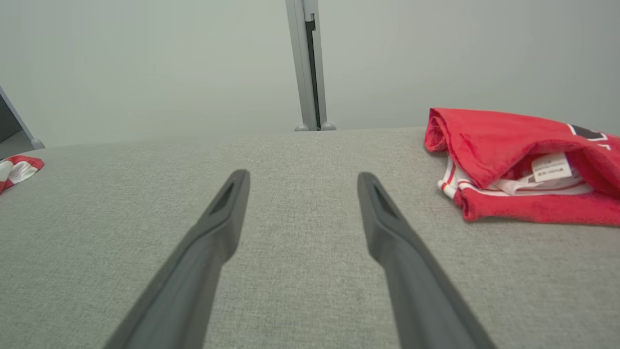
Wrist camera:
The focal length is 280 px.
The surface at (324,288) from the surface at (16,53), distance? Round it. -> It comes to 111 centimetres.
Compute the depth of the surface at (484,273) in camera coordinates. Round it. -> 19 centimetres.
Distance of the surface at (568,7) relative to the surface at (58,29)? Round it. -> 117 centimetres or so.
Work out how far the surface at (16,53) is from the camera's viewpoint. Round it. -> It's about 73 centimetres away.
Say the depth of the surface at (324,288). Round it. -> It's about 19 centimetres away.
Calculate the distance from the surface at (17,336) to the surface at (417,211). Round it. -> The distance is about 33 centimetres.
